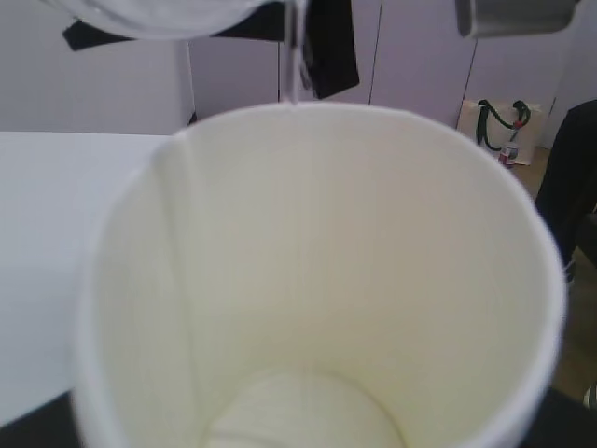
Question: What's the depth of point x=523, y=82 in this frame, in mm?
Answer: 2002 mm

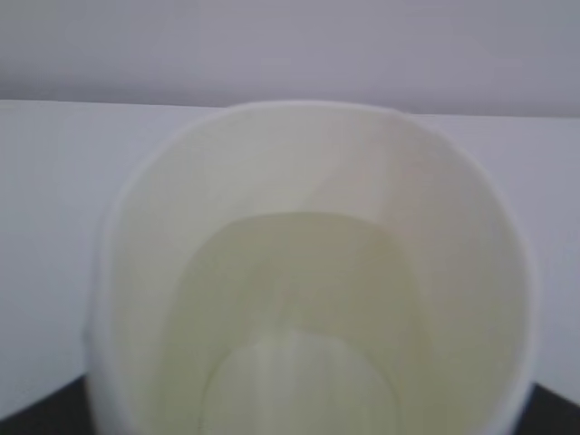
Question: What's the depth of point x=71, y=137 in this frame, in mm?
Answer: 330 mm

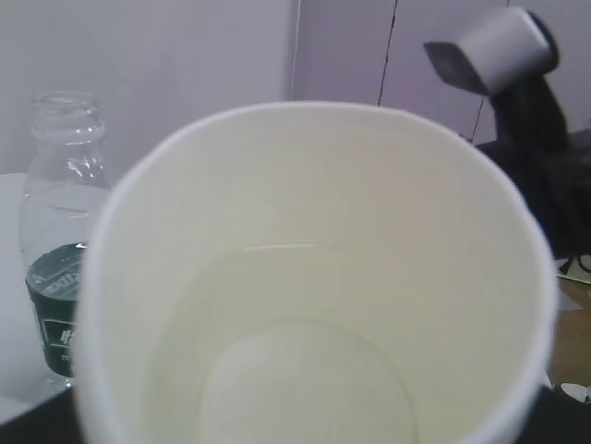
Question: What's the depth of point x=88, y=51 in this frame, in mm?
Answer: 692 mm

